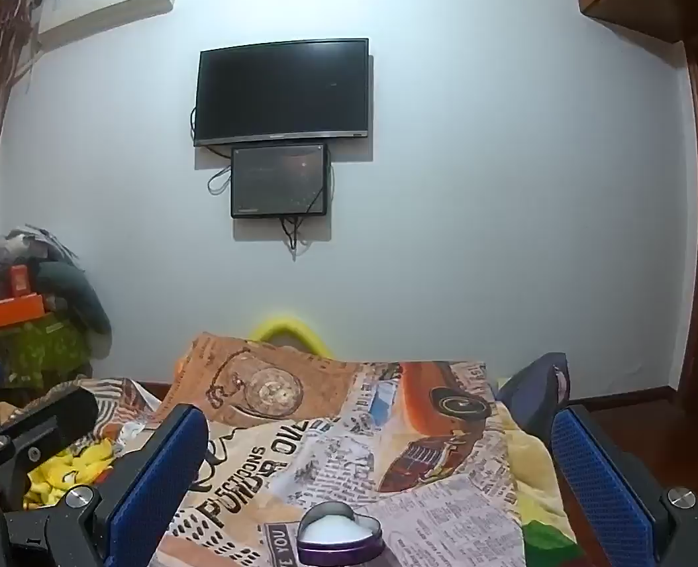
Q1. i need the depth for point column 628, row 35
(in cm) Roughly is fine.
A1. About 147 centimetres.

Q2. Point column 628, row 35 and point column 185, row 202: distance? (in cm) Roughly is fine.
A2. My estimate is 235 centimetres.

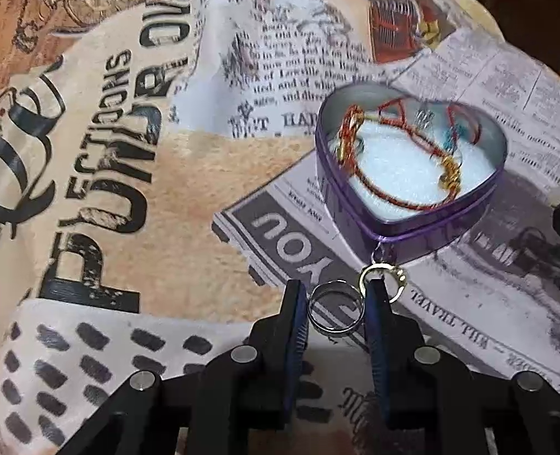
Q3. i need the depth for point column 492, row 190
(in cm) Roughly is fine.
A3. About 14 centimetres.

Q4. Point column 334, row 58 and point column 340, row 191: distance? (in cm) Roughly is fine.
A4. My estimate is 14 centimetres.

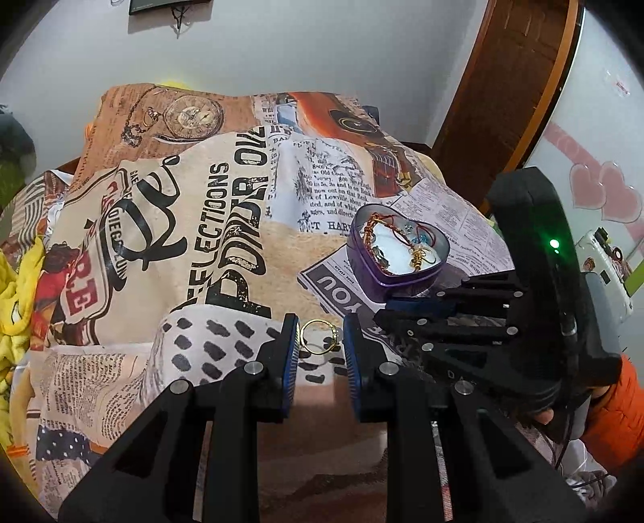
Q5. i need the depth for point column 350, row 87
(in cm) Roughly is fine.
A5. About 129 centimetres.

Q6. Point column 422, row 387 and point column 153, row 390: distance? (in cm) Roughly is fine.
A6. My estimate is 11 centimetres.

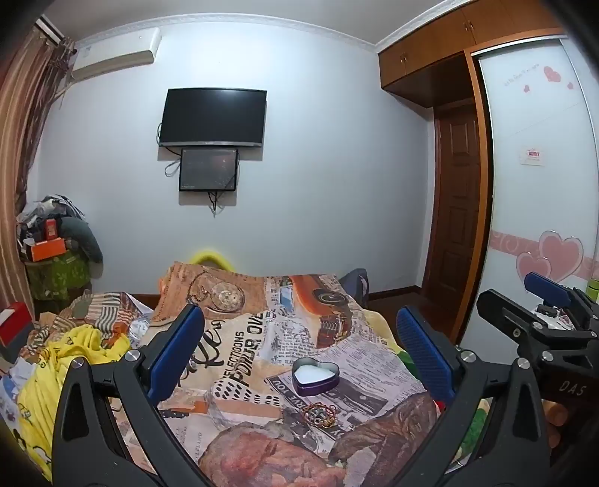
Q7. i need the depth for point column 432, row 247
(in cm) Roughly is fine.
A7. About 208 centimetres.

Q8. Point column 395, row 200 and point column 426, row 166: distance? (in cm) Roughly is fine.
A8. My estimate is 58 centimetres.

